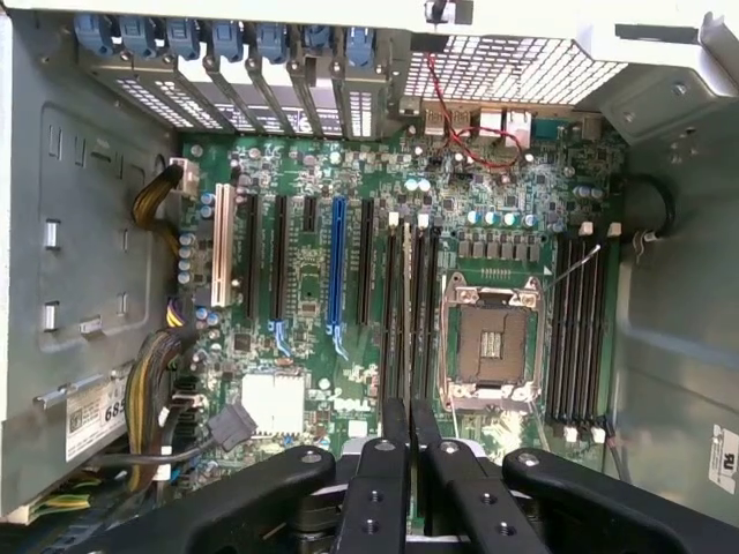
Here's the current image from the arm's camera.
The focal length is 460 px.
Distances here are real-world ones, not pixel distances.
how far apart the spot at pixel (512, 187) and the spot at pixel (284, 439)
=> Just about 24.6 centimeters.
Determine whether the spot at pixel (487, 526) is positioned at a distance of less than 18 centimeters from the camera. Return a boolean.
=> True
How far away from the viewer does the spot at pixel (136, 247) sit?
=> Roughly 28.2 centimeters.
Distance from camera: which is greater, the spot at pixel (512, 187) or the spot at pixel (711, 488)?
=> Probably the spot at pixel (512, 187).
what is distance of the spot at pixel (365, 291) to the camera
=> It's about 32.7 centimeters away.
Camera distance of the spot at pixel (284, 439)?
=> I'd say 33.1 centimeters.
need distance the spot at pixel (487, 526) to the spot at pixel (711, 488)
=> They're about 25.1 centimeters apart.
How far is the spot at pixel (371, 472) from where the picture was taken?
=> I'd say 9.6 centimeters.
